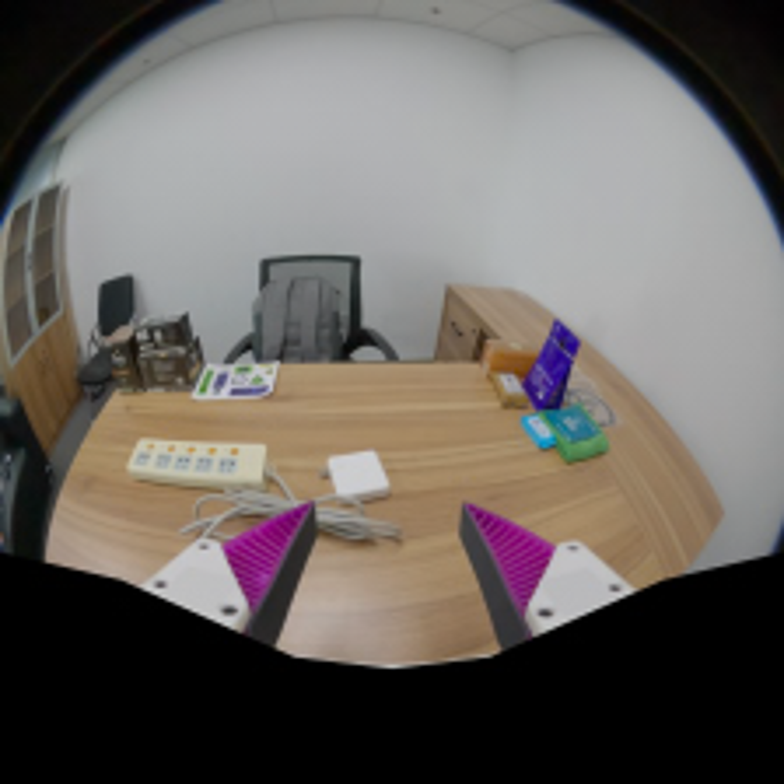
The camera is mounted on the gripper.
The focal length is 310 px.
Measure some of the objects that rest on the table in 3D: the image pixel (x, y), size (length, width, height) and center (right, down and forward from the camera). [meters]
- white square box: [358, 474]; [0.081, 0.080, 0.025]; [-0.051, 0.129, 0.446] m

